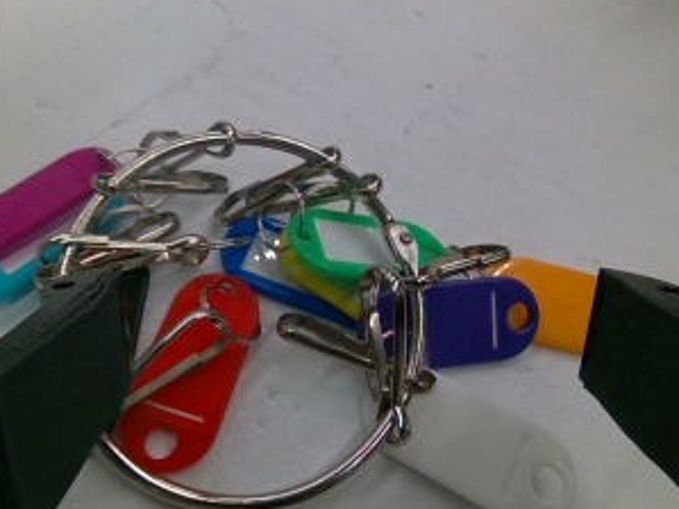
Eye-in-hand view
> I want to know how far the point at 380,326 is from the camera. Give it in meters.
Looks like 0.116 meters.
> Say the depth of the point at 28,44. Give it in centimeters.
I'd say 16.2 centimeters.
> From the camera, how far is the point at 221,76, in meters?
The point at 221,76 sits about 0.169 meters away.
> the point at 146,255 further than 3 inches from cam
yes
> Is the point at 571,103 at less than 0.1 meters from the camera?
no
